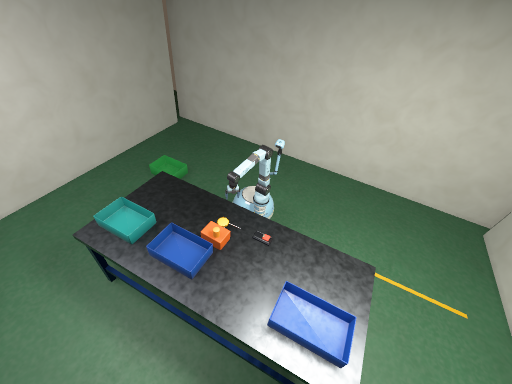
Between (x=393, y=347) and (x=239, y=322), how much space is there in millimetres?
1854

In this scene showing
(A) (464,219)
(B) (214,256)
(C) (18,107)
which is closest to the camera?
(B) (214,256)

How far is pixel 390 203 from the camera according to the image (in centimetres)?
414.8

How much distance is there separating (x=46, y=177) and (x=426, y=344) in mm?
5222

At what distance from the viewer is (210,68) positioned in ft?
15.021

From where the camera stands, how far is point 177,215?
238.4cm

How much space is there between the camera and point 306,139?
452.2 centimetres

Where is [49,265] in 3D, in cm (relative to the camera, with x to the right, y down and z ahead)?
(-237.0, 84.3, 274.4)

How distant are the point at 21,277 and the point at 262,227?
270.3 centimetres

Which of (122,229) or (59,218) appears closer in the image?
(122,229)

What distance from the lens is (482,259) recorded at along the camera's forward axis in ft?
11.337

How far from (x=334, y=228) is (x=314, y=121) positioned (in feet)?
6.303

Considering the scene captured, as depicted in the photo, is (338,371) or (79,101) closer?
(338,371)

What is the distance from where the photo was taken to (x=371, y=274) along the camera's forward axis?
2.122 meters

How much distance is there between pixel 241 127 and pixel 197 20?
1981 millimetres

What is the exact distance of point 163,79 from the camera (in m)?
4.635

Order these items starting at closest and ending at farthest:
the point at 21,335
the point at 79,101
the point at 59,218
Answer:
the point at 21,335, the point at 59,218, the point at 79,101

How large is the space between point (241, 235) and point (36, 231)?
9.071 ft

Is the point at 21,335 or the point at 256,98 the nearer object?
the point at 21,335

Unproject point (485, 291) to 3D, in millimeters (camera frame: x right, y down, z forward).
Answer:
(2955, 1281, 3078)

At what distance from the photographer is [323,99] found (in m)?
3.962

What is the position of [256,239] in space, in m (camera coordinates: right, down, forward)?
(0.005, 0.445, 2.238)

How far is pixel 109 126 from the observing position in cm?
399.6
